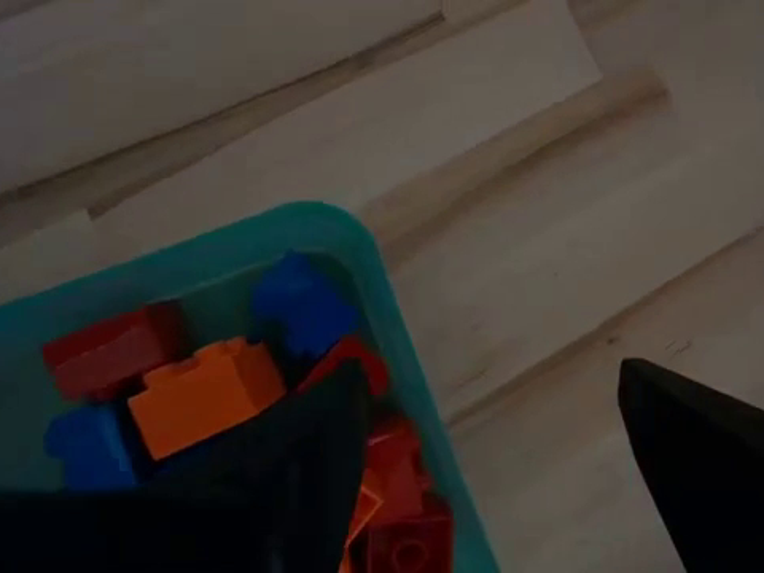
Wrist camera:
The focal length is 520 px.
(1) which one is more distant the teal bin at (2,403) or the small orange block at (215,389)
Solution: the teal bin
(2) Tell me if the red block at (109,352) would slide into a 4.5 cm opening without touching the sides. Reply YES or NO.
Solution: YES
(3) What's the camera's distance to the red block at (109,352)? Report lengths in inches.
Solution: 6.2 in
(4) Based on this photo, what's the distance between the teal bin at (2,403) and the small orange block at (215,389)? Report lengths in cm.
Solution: 8.7 cm
